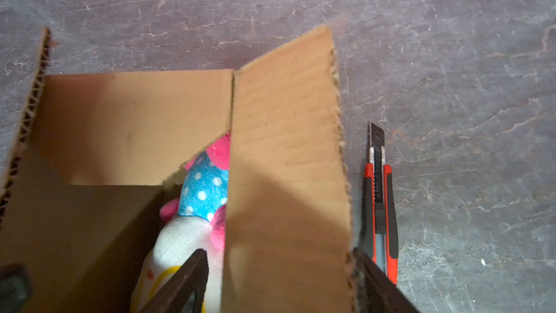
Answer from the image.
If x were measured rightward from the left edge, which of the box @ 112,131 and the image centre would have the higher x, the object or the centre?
the centre
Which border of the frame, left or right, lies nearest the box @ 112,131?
left
